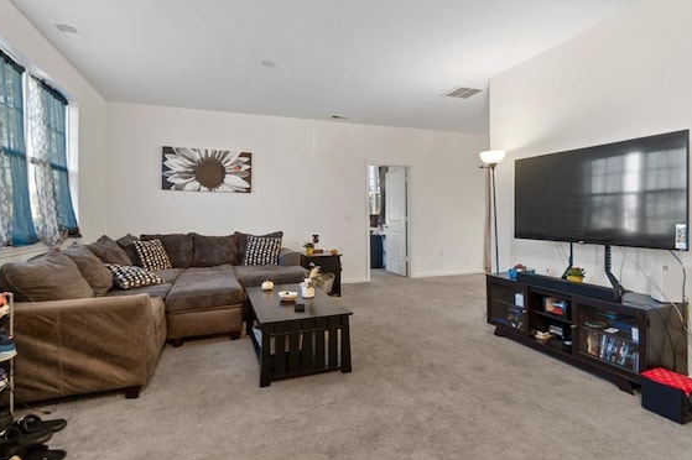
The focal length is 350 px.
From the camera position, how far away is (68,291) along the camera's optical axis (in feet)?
7.49

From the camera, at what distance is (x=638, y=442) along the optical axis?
1.73 metres

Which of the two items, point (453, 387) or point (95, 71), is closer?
point (453, 387)

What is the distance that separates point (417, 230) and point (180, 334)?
420cm

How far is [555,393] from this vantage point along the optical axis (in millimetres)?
2208

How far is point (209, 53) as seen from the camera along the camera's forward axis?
3132 millimetres

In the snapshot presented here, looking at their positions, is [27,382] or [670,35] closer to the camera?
[27,382]

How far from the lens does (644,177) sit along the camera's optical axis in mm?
2284

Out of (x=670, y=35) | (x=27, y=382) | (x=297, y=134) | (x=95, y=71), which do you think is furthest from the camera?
(x=297, y=134)

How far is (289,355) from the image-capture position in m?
2.40

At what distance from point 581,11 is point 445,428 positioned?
2.97m

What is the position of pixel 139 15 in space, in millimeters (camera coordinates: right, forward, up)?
(-1518, 2508, 1579)

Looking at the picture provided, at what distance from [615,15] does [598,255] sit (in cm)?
182

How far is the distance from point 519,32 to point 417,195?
11.3ft

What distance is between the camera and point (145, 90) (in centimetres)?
407

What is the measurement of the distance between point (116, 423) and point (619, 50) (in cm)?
414

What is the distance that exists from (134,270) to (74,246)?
19.7 inches

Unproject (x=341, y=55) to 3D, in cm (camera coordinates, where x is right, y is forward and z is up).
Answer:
(-5, 318, 162)

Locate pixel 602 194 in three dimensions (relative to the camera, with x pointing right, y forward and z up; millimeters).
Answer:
(1862, 2528, 258)

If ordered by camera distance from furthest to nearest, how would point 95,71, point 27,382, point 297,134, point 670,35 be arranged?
point 297,134, point 95,71, point 670,35, point 27,382

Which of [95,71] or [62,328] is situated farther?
[95,71]

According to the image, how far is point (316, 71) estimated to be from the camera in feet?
11.6

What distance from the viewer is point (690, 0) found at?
222cm
